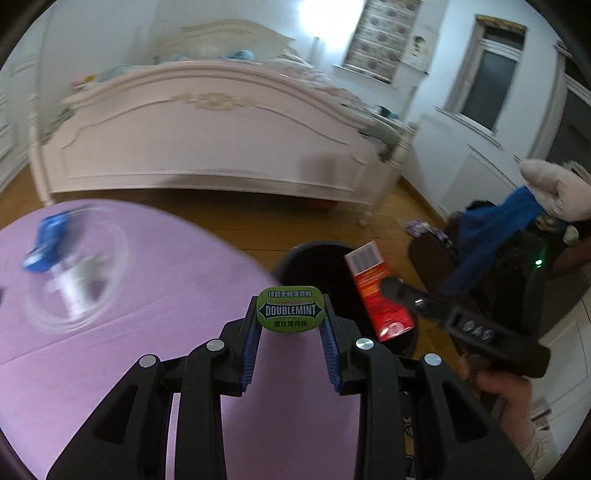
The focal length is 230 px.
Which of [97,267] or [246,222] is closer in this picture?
[97,267]

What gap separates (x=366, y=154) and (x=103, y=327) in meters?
1.173

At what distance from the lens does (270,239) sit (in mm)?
1079

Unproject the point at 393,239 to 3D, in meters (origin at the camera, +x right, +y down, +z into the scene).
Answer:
(0.676, -0.050, 1.391)

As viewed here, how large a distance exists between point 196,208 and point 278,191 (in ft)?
1.410

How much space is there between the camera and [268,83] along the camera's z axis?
68.2 centimetres

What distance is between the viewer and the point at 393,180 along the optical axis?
3.778 ft

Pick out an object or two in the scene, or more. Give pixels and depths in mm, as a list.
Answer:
- purple table (111, 355): 115 mm

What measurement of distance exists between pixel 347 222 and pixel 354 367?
53.14 inches

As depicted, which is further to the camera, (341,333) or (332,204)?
(332,204)

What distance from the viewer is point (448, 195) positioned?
1631 millimetres

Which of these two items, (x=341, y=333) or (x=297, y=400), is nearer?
(x=341, y=333)

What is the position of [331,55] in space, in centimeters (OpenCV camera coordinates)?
(52.7, -241.9, 209.6)

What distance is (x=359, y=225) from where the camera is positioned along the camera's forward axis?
1.380 meters

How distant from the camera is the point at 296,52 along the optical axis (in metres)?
2.042

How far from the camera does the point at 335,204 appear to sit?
1.448 meters

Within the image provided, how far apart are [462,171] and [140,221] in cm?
214.8

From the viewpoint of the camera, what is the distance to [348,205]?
4.929 ft
